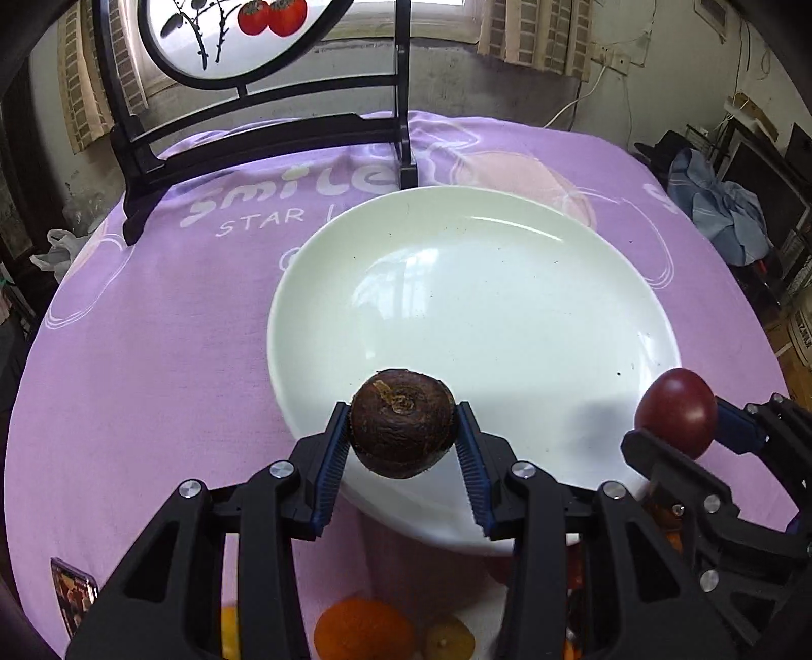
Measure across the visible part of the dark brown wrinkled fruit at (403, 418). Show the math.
Actual span ≈ 4.1 cm
Endpoints: (403, 369), (403, 479)
Apparent span = 479 - 369 = 110 px
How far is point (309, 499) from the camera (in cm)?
7.0
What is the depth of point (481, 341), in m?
0.185
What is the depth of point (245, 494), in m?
0.065
